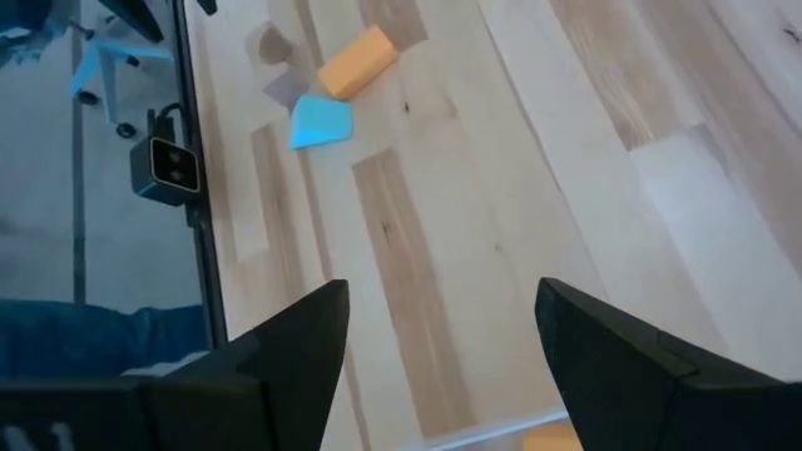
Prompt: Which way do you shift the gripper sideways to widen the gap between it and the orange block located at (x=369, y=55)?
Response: right

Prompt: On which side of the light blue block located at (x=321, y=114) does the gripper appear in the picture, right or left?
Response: right

